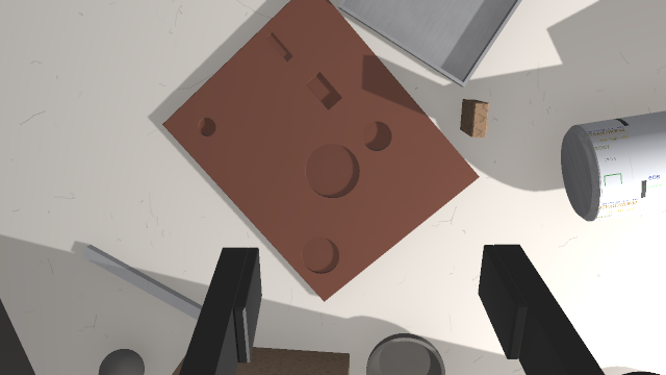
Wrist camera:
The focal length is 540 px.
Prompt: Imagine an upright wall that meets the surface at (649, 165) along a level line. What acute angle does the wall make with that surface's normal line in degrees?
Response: 11

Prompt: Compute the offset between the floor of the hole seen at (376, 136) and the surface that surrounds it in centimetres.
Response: 0.8

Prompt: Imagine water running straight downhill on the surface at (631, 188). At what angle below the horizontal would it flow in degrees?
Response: 12

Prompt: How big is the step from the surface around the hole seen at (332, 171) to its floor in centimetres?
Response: 0.4

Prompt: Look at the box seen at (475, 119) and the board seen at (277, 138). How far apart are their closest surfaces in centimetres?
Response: 1.3

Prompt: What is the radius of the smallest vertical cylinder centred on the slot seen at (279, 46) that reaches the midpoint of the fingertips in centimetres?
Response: 10.7

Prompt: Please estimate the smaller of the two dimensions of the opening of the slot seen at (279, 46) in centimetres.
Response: 0.7

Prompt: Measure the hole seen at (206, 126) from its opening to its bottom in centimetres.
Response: 0.7

